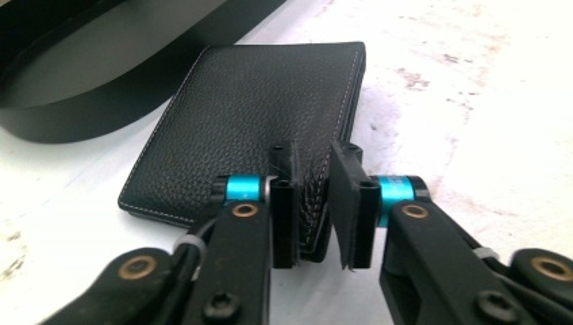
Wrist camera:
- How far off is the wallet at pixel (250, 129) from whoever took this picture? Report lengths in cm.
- 12.9cm
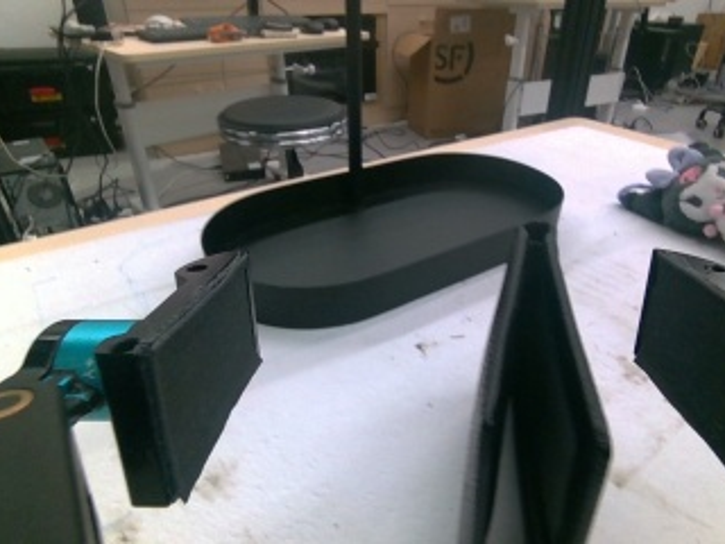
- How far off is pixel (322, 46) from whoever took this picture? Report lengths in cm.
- 152.6cm
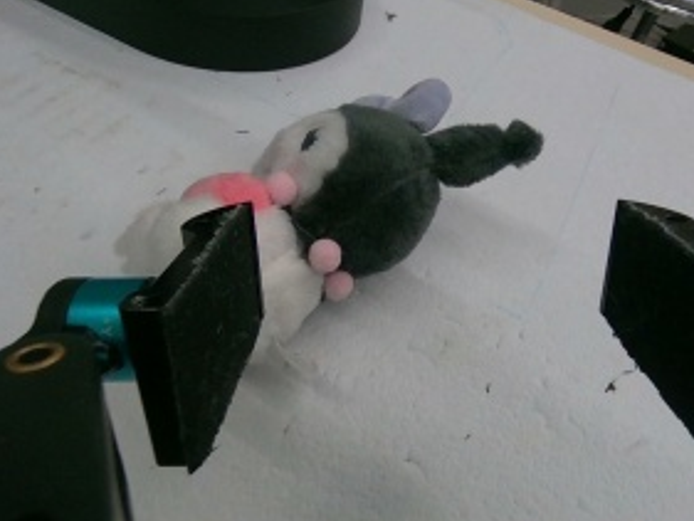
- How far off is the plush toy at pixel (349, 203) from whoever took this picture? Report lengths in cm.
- 15.7cm
